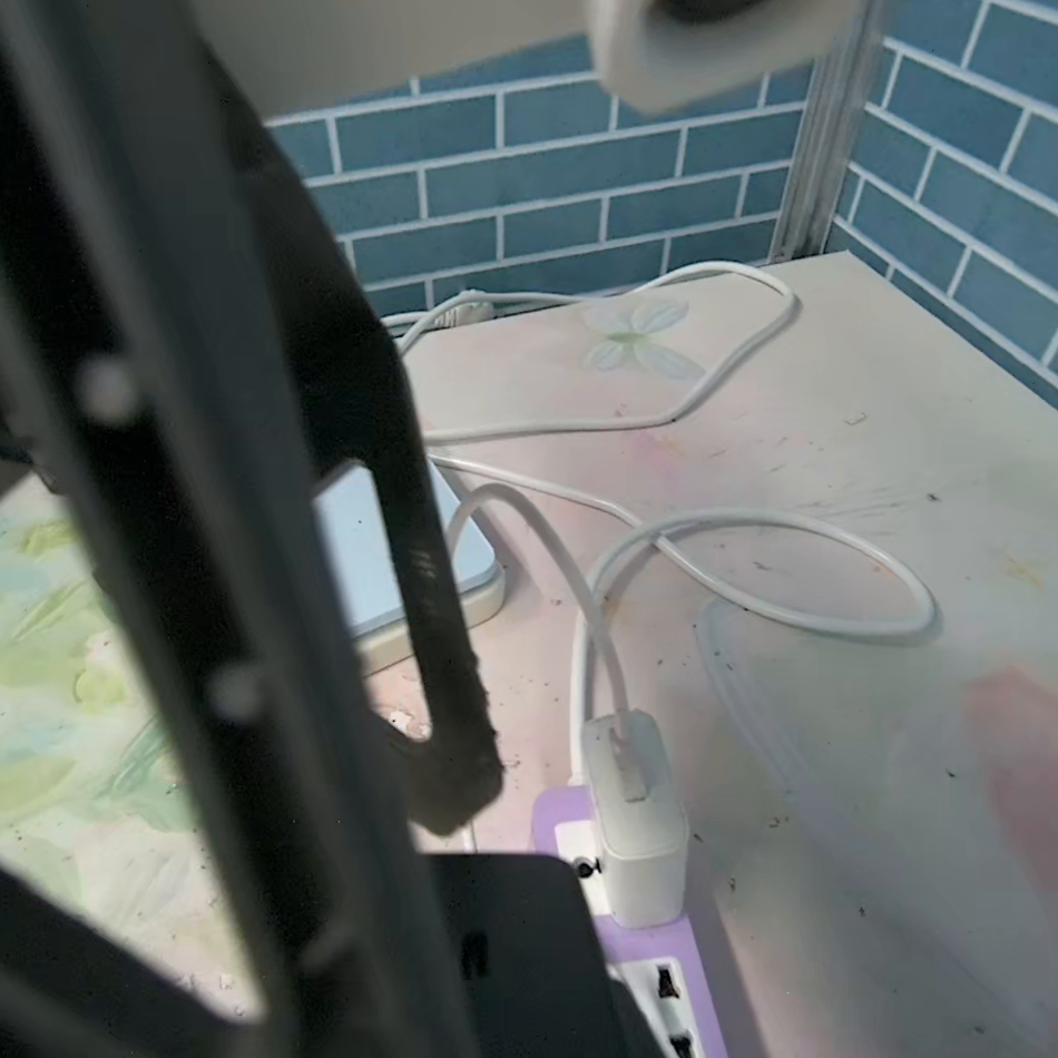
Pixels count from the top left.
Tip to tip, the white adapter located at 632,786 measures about 6 cm.
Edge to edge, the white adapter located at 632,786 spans 3 cm.
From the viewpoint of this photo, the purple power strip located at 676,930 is 26 cm away.
